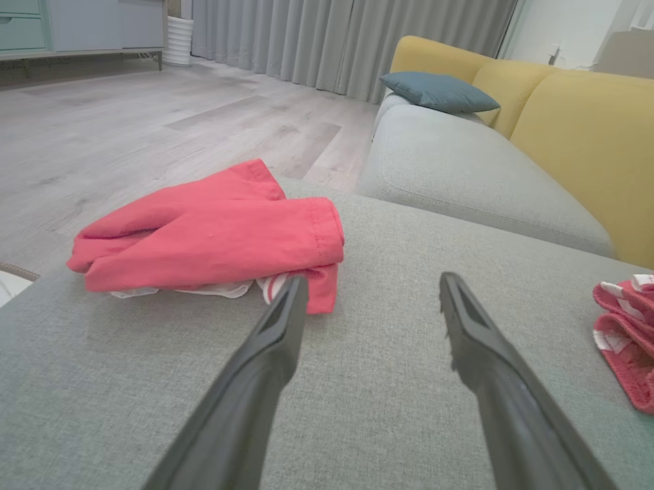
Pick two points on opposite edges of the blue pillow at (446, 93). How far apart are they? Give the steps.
Real size: about 64.8 cm
Edge pixels: (381, 77), (499, 107)
Size in the image = sqrt((499 - 381)^2 + (107 - 77)^2) = 122 px
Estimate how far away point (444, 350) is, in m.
0.260
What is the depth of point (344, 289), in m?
0.294
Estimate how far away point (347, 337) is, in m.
0.252
